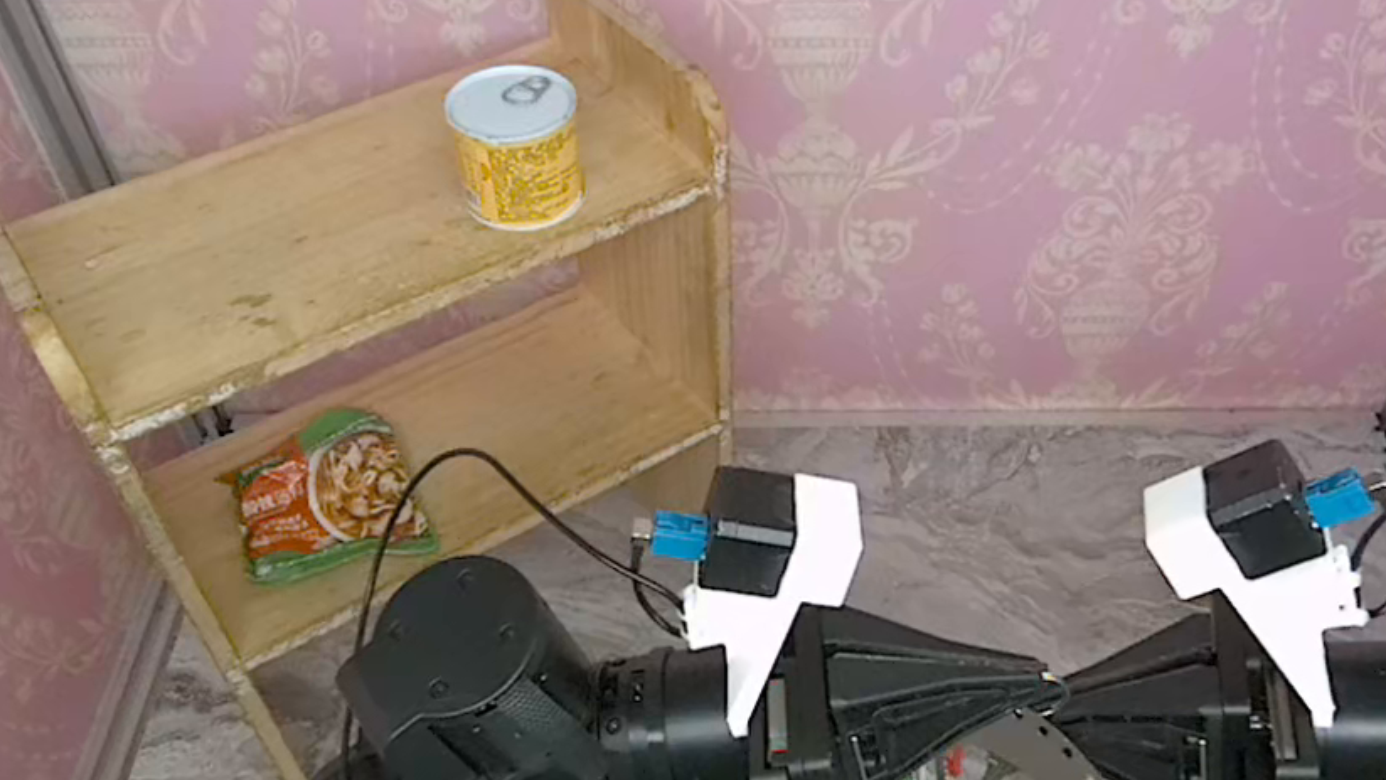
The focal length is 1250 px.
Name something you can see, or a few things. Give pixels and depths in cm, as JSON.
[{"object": "yellow tin can", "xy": [517, 133], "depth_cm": 70.4}]
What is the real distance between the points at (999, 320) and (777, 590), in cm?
85.9
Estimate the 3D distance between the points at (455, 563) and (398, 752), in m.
0.063
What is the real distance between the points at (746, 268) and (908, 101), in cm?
21.4
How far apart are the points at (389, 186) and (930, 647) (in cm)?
50.0
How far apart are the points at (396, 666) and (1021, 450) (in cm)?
91.6
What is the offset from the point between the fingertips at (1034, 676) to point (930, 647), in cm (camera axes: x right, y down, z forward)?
-3.8, -1.1, -0.6
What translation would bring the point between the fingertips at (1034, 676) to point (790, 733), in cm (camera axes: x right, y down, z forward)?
-8.9, 1.5, -3.4
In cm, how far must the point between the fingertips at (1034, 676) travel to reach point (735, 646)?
10.8
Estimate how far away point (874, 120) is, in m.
1.021
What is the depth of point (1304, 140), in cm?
103.3
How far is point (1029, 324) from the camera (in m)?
1.185
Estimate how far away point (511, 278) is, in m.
0.731
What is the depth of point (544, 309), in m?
1.030
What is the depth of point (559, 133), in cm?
70.8
